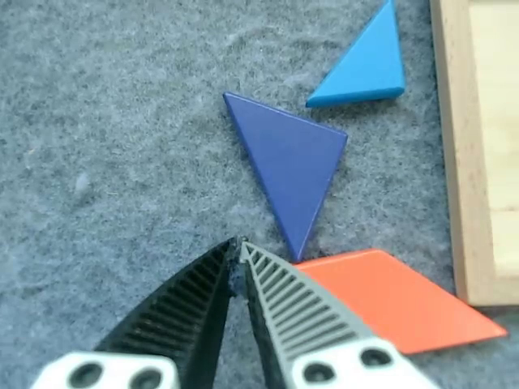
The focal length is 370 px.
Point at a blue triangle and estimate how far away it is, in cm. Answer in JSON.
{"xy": [368, 73], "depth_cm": 12.7}
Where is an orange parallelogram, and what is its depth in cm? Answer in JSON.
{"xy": [406, 308], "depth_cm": 11.9}
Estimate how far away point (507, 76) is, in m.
0.129
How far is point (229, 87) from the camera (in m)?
0.140
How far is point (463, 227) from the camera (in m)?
0.120
